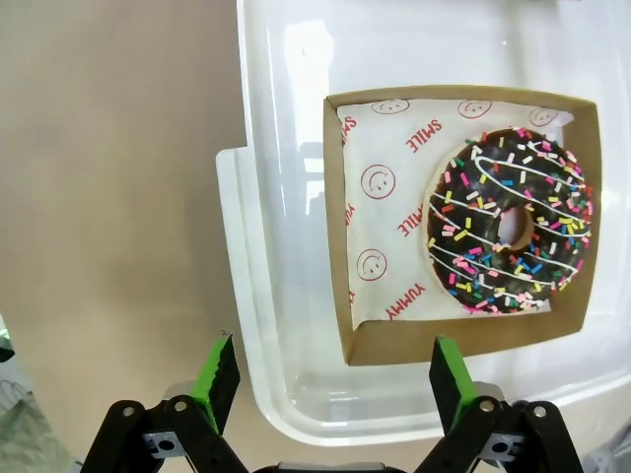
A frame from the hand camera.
In this image, the spot at pixel (30, 195) is behind the spot at pixel (171, 38) by roughly 0.030 meters.
The spot at pixel (239, 299) lies at roughly 0.182 meters from the camera.
The spot at pixel (521, 69) lies at a distance from the spot at pixel (381, 181) of about 0.106 meters.
